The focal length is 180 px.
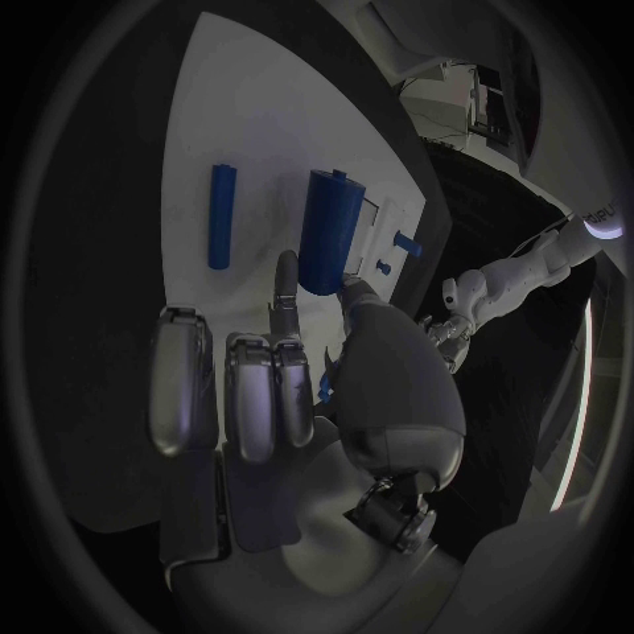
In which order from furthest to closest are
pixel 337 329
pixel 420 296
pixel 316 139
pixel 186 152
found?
1. pixel 420 296
2. pixel 337 329
3. pixel 316 139
4. pixel 186 152

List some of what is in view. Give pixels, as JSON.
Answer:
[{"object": "thick blue cylinder", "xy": [332, 231]}]

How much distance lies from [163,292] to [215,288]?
1.55 inches

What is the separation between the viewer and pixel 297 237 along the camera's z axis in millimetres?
150

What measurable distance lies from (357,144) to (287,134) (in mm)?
79

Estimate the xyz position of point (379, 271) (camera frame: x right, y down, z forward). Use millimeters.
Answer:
(106, -57, 267)

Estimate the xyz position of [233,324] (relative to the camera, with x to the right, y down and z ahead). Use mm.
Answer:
(-68, 5, 144)

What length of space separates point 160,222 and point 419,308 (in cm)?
84.9

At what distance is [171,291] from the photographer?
3.88 inches

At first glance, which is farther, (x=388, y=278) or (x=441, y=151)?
(x=441, y=151)

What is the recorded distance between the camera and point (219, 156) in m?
0.08

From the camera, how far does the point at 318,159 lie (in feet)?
0.41

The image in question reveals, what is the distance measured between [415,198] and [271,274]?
278 mm

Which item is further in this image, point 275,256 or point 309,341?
point 309,341

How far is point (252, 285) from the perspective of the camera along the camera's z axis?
14.3 centimetres

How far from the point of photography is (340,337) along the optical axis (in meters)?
0.29

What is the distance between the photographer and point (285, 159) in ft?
0.36

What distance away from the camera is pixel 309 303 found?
0.652 feet
